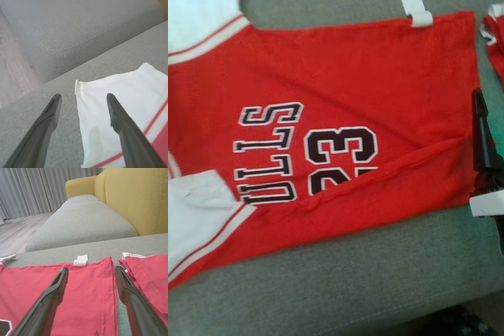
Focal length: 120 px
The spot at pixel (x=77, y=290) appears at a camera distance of eighteen centimetres.
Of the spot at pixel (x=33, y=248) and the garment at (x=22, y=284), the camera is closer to the garment at (x=22, y=284).
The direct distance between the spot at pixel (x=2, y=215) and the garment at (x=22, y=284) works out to four hundred twelve centimetres.
